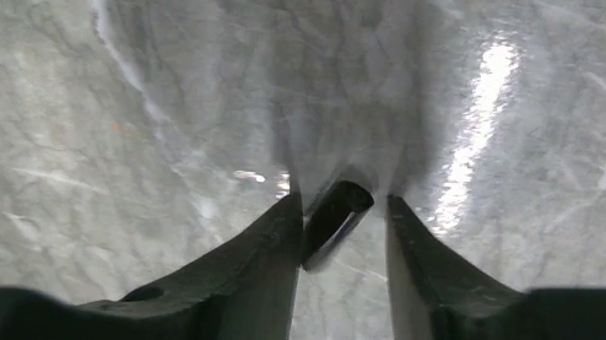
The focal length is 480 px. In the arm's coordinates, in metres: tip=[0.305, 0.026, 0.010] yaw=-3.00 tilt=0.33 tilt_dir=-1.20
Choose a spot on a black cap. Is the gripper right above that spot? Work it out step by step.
Black cap: at (337, 205)
Where the gripper would land: (341, 209)
Gap right in the picture ≈ 0.000 m
Gap up in the picture ≈ 0.004 m
Picture right, in the arm's axes = (cos(yaw), sin(yaw)) = (cos(-3.00), sin(-3.00)) = (-0.990, -0.141)
Picture up, in the arm's axes = (-sin(yaw), cos(yaw)) = (0.141, -0.990)
Move = gap right · picture right + gap up · picture up = 0.000 · (-0.990, -0.141) + 0.004 · (0.141, -0.990) = (0.001, -0.004) m
Target = tip + move = (0.305, 0.026) + (0.001, -0.004) = (0.306, 0.022) m
Distance to move = √(0.001² + (-0.004)²) = 0.004 m
Lined up (within 0.02 m)? 0.004 < 0.02, so yes
